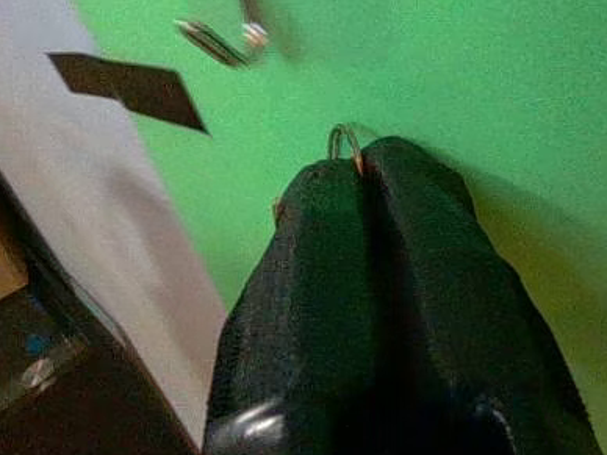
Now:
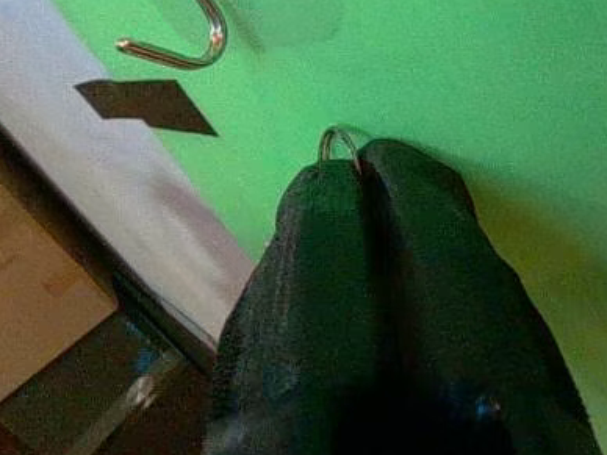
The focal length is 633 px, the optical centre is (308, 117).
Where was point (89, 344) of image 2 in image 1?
out of view
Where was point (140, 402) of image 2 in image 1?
[35, 385]
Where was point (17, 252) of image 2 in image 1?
out of view
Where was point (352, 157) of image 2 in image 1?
on the gripper
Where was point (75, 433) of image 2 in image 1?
out of view
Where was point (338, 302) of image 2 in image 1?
on the gripper
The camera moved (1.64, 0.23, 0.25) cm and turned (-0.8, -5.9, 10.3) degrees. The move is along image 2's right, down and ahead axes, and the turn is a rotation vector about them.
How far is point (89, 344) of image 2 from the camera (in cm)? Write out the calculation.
Same point in image 1: out of view, so can't triangulate
Depth by eye: about 66.9 cm
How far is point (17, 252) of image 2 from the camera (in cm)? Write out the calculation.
Same point in image 1: out of view, so can't triangulate
Depth by eye: about 62.9 cm
